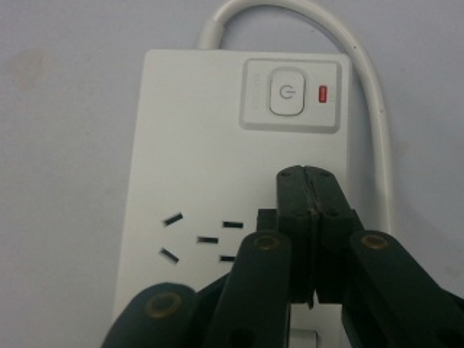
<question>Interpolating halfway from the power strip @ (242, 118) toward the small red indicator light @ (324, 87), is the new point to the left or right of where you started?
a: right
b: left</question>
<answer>a</answer>
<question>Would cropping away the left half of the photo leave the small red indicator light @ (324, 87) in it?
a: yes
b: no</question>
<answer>a</answer>
